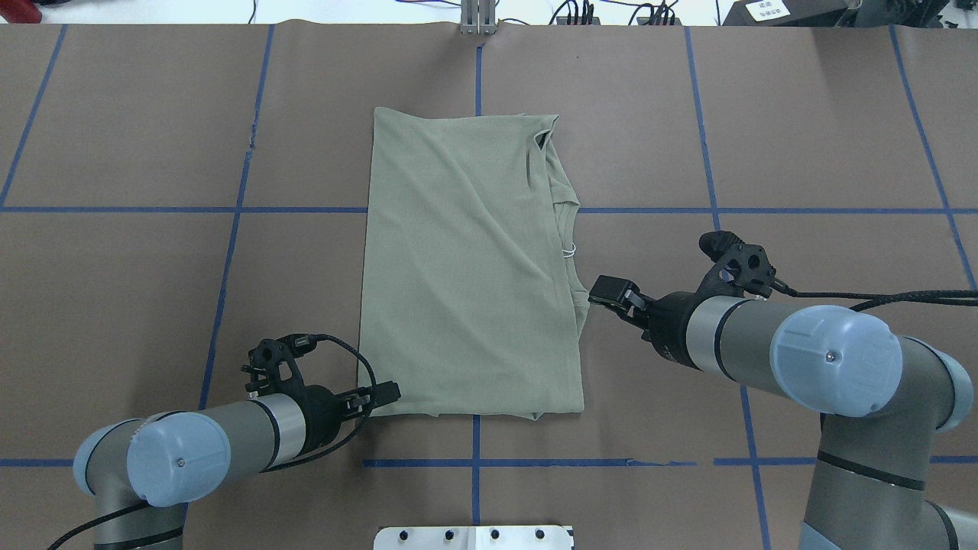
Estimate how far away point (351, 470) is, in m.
0.751
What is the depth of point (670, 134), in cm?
96.1
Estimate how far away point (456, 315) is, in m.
0.812
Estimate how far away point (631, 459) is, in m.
0.762
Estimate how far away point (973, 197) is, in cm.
92.0
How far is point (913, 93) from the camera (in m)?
0.995
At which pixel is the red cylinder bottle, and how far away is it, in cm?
(14, 11), 111.8 cm
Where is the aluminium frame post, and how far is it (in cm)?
(477, 17), 99.0 cm
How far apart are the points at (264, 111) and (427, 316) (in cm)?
50.3
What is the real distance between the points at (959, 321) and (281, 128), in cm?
116.2
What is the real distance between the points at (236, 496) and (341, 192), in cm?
48.4
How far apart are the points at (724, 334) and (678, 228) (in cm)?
47.1
